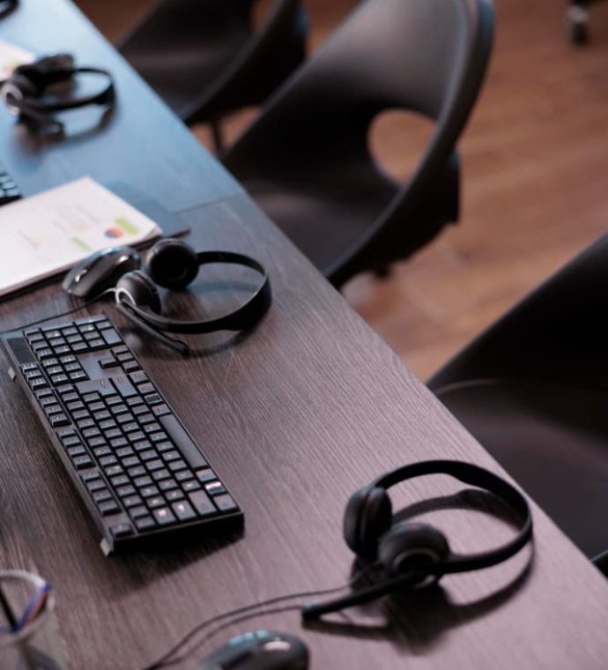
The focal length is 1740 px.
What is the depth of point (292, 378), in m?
1.927
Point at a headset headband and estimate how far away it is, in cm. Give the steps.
Pixel: (476, 481)
Edges: (412, 464), (518, 550)
Apparent span = √((518 - 412)² + (550 - 464)²) = 136 px
True span ≈ 13.5 cm
Depth = focal length × true span / apparent span = 1740 × 13.5 / 136 = 172.7 cm
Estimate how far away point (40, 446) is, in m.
1.845
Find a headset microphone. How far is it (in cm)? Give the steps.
Pixel: (359, 597)
Edges: (302, 615), (419, 576)
Apparent span = √((419 - 302)² + (615 - 576)²) = 123 px
True span ≈ 11.4 cm
Depth = focal length × true span / apparent span = 1740 × 11.4 / 123 = 161.3 cm
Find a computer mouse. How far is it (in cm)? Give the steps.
Pixel: (259, 653)
Edges: (203, 661), (307, 650)
Apparent span = √((307 - 203)² + (661 - 650)²) = 105 px
True span ≈ 9.1 cm
Depth = focal length × true span / apparent span = 1740 × 9.1 / 105 = 150.8 cm
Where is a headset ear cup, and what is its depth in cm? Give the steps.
Pixel: (367, 520)
Edges: (359, 556), (374, 487)
Apparent span = √((374 - 359)² + (556 - 487)²) = 71 px
True span ≈ 6.7 cm
Depth = focal length × true span / apparent span = 1740 × 6.7 / 71 = 164.2 cm
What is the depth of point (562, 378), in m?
2.309
